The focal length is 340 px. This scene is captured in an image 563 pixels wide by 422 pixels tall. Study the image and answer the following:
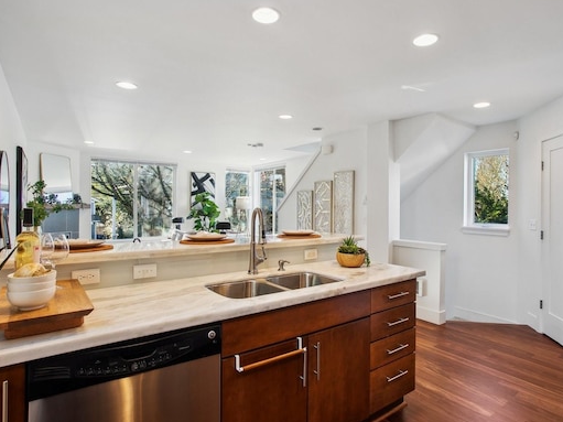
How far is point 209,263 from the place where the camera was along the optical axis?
7.15 ft

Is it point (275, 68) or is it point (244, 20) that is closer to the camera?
point (244, 20)

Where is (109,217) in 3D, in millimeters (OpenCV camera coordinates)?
(-3524, 130, 7249)

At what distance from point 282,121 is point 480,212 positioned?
2949 mm

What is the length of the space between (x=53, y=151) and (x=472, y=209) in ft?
22.6

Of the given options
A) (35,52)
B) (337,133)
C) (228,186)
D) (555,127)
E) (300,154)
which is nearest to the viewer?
(35,52)

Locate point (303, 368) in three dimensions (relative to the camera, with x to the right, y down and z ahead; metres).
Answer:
(0.11, 0.78, 1.68)

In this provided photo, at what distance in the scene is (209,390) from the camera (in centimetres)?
142

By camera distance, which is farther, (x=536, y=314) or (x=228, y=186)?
(x=228, y=186)

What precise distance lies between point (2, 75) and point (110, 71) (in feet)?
2.72

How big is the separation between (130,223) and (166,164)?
1490mm

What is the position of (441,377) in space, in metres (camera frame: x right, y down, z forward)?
(1.27, 1.32, 2.62)

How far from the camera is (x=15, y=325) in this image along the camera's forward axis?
1131 mm

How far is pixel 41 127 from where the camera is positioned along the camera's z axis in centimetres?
475

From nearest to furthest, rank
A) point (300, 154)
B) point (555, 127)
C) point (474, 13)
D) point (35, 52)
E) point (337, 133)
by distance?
point (474, 13) → point (35, 52) → point (555, 127) → point (337, 133) → point (300, 154)

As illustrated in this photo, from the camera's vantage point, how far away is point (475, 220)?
4526mm

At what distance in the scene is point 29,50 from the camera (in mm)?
2400

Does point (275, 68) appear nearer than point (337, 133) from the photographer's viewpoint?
Yes

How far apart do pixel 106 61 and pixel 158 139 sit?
10.4 ft

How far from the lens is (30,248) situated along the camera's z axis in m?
1.45

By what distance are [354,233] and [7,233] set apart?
372 cm

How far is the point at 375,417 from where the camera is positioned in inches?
81.3

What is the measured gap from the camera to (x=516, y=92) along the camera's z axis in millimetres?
2962
